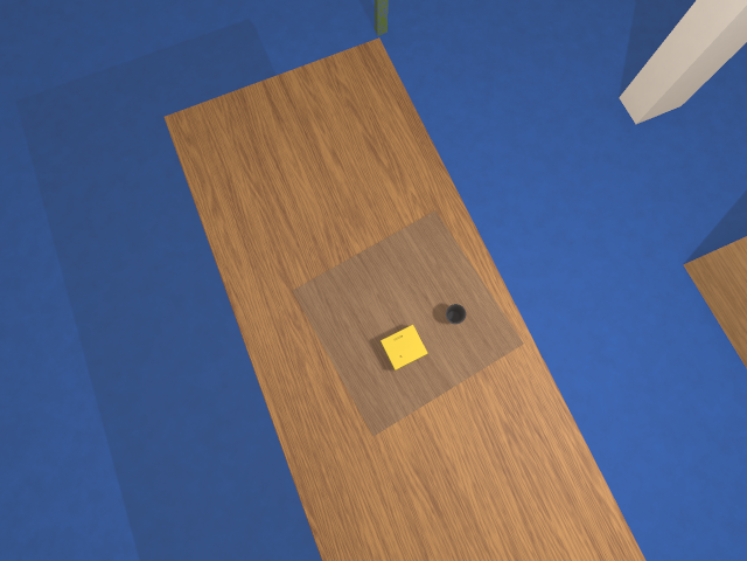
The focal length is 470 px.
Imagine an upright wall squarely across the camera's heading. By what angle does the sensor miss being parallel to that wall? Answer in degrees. 76
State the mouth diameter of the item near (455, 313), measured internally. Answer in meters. 0.042
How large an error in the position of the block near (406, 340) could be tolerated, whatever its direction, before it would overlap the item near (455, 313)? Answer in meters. 0.075
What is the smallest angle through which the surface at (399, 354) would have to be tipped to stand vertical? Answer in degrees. 90
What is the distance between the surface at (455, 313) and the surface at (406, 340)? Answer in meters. 0.139
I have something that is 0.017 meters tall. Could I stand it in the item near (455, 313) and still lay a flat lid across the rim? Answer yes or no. yes
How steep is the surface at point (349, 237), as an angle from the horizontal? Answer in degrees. 0
